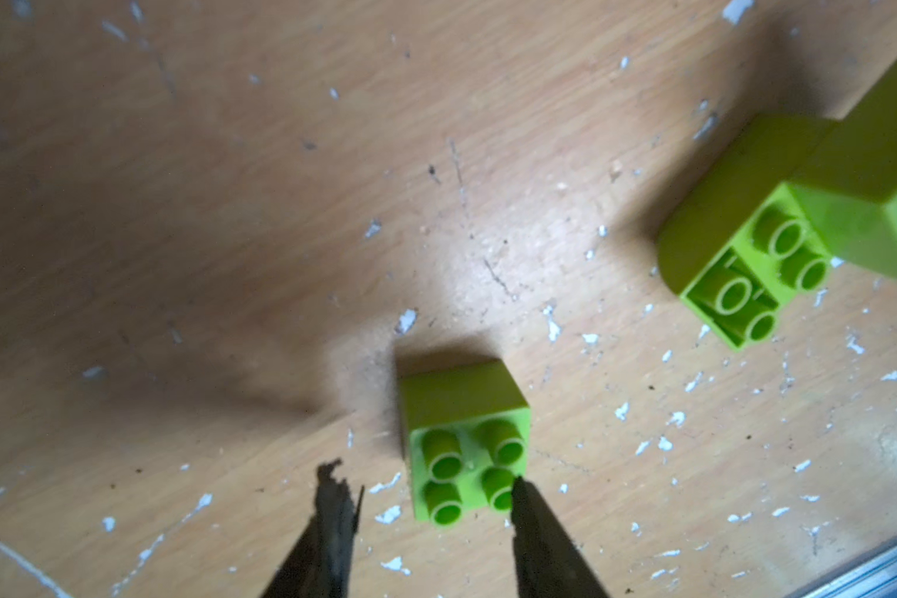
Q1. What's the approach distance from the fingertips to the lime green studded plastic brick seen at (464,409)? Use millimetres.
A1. approximately 12 millimetres

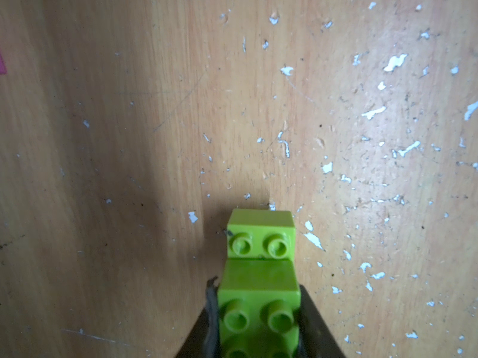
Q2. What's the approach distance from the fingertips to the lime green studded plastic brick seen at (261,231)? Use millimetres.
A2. approximately 6 millimetres

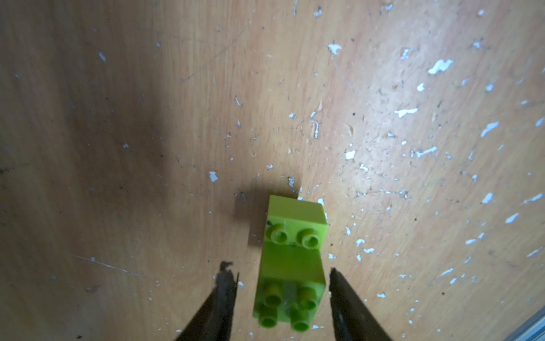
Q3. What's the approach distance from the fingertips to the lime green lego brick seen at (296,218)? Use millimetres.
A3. approximately 13 millimetres

